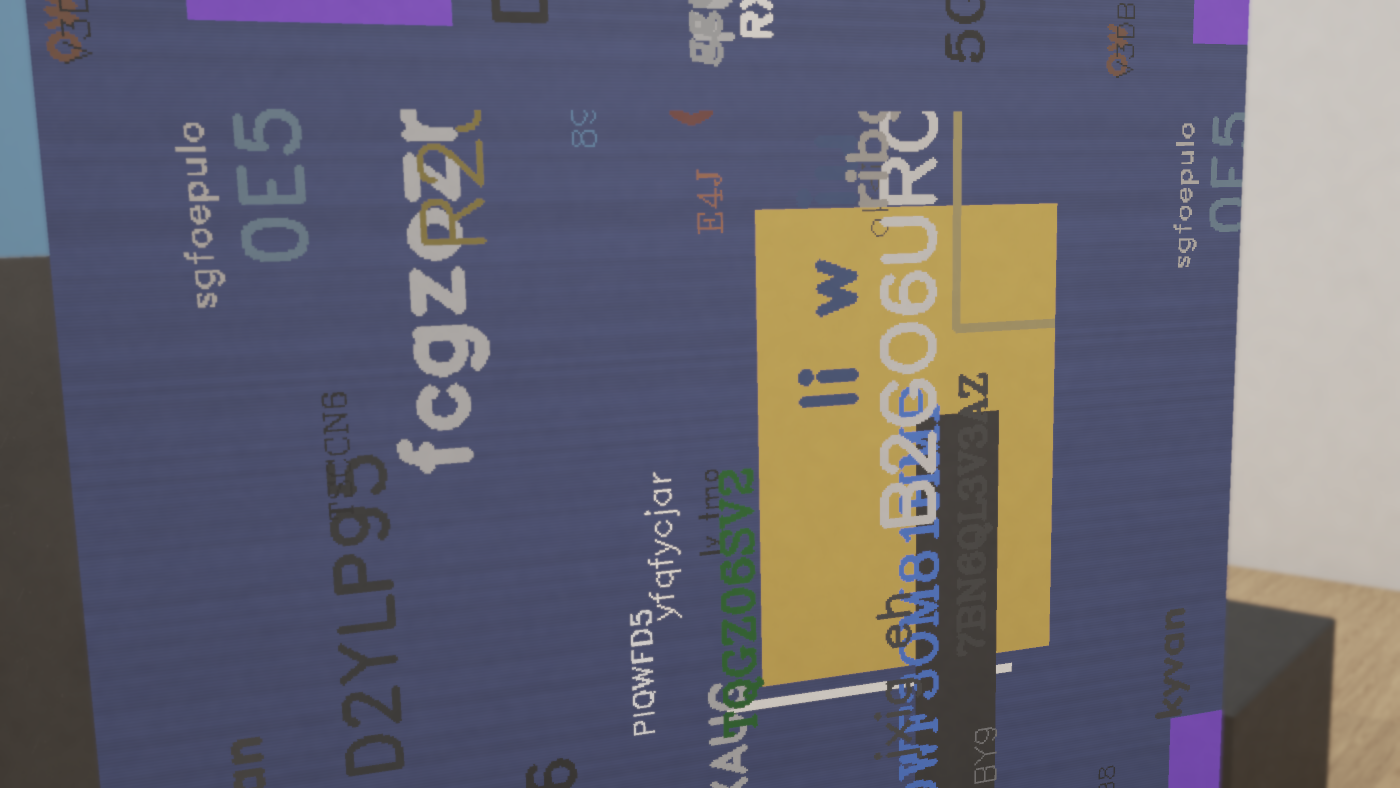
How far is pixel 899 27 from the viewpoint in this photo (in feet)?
0.73

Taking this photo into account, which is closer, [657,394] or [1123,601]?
[657,394]

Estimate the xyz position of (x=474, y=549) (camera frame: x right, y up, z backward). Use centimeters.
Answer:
(-3.8, -2.6, -21.2)

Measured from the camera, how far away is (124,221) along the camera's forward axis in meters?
0.19

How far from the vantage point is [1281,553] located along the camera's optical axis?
9.672ft

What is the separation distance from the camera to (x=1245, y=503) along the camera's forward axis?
117.56 inches

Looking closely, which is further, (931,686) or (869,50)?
(931,686)

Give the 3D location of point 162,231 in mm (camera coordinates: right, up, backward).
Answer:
(-82, 25, -191)

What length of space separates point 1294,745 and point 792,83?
1.70m

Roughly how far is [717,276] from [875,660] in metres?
0.08

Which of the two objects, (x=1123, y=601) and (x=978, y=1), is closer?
(x=978, y=1)

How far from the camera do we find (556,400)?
0.701ft

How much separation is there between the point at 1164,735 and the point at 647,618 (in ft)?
0.39

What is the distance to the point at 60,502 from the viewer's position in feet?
1.91

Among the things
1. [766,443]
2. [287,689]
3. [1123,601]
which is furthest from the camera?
[1123,601]

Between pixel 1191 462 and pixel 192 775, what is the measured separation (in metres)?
0.20

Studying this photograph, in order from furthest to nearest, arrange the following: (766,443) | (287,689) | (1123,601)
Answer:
(1123,601), (766,443), (287,689)

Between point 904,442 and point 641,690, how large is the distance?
6.7 centimetres

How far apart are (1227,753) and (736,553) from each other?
4.631 feet

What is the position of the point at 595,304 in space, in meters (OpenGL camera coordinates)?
(-0.018, 0.015, -0.213)

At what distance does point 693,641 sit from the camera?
0.23 metres

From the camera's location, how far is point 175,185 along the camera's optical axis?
19.1cm

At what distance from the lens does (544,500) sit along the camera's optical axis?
0.21 meters
